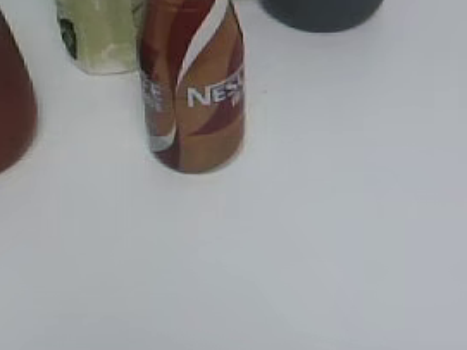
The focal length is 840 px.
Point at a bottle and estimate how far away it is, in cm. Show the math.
Position in the image: (193, 50)
Opposite edges: (143, 30), (240, 30)
Span in the image = 240 - 143 = 97 px
Actual span ≈ 4.8 cm
Distance = focal length × actual span / span in the image = 840 × 4.8 / 97 = 41.6 cm
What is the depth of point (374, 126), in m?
0.500
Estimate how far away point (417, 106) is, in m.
0.511
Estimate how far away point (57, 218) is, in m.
0.455
